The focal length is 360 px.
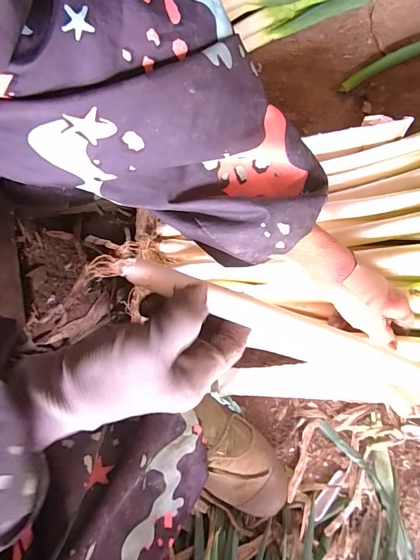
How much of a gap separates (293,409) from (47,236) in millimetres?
449

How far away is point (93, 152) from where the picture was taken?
0.671ft

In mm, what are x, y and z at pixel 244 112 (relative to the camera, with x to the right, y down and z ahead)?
(25, -112, 220)

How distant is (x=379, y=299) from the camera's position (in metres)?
0.32

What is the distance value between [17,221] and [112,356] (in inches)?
18.25

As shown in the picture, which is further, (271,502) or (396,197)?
(271,502)

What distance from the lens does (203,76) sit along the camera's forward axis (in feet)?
0.65

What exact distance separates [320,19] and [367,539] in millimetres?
804

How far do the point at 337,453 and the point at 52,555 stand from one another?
0.38 metres

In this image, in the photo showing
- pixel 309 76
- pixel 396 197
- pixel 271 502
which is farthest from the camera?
pixel 309 76

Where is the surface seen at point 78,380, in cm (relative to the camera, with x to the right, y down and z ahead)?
(-7.1, 5.3, 23.1)

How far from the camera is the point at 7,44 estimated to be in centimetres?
15.1

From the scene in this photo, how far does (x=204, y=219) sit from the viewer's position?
26.1cm

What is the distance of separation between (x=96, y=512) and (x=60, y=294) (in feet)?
1.12

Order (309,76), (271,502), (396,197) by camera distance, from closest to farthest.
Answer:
(396,197)
(271,502)
(309,76)

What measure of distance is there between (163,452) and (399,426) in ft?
1.07

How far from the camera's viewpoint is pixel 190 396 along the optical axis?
0.24m

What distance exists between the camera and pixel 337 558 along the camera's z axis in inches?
19.55

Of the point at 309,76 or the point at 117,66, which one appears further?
the point at 309,76

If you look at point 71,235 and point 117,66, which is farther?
point 71,235

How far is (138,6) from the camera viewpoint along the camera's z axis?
173 millimetres

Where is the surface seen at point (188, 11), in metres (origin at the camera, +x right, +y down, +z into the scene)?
(-0.011, -0.159, 0.193)

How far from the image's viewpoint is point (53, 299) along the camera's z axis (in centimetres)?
59.8
